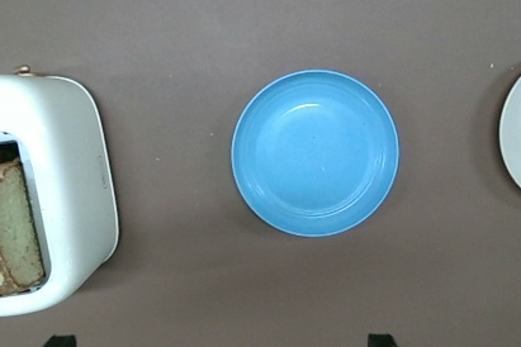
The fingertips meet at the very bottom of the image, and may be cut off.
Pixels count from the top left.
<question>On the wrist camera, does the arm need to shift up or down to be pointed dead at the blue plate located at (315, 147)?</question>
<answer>For the fingers to point right at the blue plate, the wrist-cam view says move up.</answer>
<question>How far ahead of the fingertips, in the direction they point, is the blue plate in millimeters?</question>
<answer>The along-axis distance from the fingertips to the blue plate works out to 439 millimetres.</answer>
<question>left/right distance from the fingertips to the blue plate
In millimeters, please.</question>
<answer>Taken left-right from the claw, the blue plate is located 82 millimetres right.</answer>
